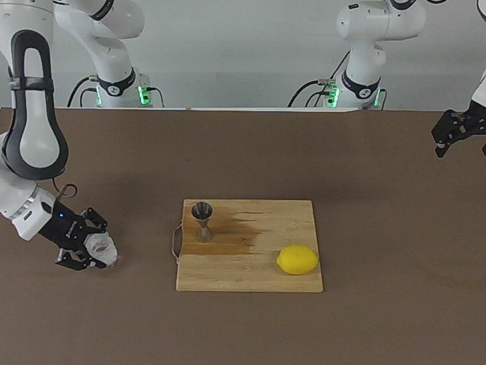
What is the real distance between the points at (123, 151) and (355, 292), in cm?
71.9
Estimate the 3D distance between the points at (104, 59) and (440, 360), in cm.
116.3
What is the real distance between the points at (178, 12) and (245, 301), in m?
1.26
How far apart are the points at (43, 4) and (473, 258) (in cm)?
108.3
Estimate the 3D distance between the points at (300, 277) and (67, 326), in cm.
51.6
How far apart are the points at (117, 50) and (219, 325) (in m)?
0.85
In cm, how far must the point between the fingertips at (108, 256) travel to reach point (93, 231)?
7.3
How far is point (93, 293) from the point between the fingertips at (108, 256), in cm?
8.8
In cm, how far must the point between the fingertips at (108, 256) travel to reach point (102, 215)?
14.4
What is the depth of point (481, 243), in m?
0.99
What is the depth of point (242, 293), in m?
0.90
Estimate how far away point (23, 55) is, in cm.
68.7
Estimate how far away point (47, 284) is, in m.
0.91
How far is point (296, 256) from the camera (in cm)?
87.7
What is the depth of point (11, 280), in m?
0.92
